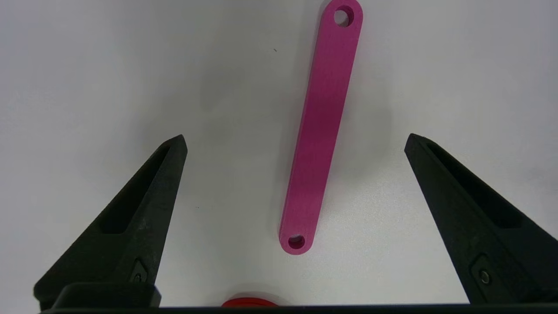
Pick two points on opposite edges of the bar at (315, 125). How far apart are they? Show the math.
True size ≈ 1.9 cm
Edge pixels: (301, 122), (338, 130)
Apparent size = √((338 − 301)² + (130 − 122)²) = 38 px
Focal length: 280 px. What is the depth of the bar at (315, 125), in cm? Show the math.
Depth = focal length × true size / apparent size = 280 × 1.9 / 38 = 14.0 cm
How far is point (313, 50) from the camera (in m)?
0.137
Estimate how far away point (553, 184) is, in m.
0.158
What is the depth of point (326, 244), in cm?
16.0
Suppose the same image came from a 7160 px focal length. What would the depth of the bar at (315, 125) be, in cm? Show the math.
Depth = focal length × true size / apparent size = 7160 × 1.9 / 38 = 358.0 cm
